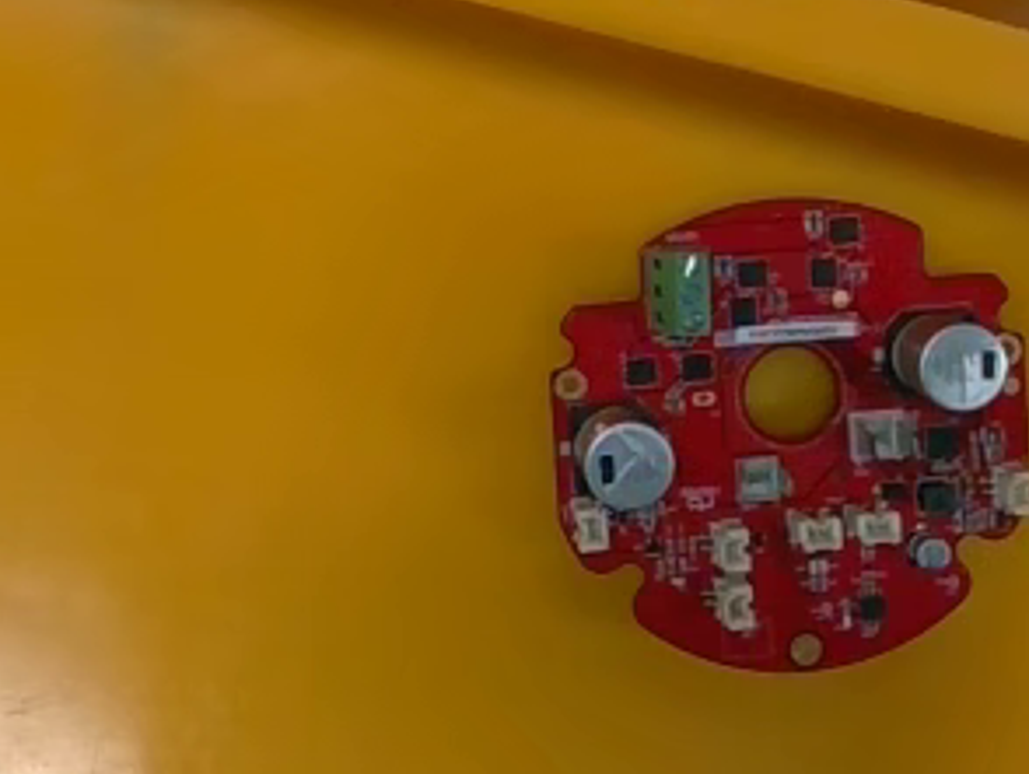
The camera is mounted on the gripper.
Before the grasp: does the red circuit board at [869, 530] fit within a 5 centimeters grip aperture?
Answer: No
